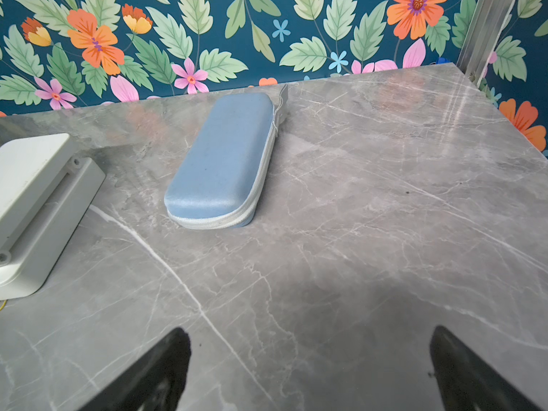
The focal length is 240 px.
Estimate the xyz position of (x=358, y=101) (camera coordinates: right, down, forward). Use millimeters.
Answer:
(126, -143, 338)

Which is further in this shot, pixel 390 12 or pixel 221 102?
pixel 390 12

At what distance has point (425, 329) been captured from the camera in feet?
0.500

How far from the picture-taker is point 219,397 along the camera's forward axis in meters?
0.158

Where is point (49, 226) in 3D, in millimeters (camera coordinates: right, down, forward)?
(-199, 18, 245)

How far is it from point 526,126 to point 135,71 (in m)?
0.590

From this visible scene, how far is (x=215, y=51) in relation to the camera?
40.3cm

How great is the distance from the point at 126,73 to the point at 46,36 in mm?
105

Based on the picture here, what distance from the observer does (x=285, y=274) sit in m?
0.198

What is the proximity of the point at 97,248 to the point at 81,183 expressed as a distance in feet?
0.255

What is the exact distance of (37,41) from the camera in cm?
41.8

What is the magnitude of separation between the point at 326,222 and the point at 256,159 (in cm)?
9.1

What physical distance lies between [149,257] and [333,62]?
0.375 m

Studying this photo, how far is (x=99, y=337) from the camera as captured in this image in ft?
0.649

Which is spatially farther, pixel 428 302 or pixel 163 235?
pixel 163 235

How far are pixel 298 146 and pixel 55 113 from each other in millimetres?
435

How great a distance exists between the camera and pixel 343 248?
0.656 ft

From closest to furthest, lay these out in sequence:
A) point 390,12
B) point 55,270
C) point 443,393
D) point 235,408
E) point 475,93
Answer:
1. point 443,393
2. point 235,408
3. point 55,270
4. point 475,93
5. point 390,12

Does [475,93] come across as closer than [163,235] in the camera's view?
No

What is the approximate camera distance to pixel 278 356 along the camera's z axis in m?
0.164

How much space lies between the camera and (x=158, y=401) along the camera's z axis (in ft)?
0.293

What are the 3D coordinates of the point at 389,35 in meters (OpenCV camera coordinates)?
(0.182, -0.250, 0.355)

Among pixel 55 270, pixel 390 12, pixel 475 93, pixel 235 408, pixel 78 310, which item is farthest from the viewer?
pixel 390 12
